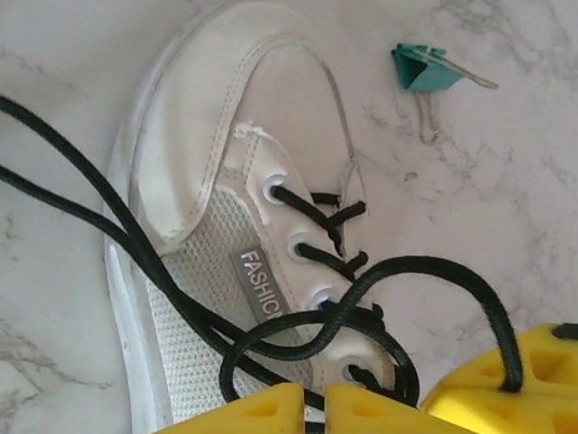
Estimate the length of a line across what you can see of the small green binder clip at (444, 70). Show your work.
Real size ~ 2.6 cm
Opposite edges: (444, 50), (444, 89)
Size in pixels = 89 - 50 = 39 px
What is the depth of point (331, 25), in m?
0.25
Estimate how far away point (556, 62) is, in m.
0.49
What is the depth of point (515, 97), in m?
0.42
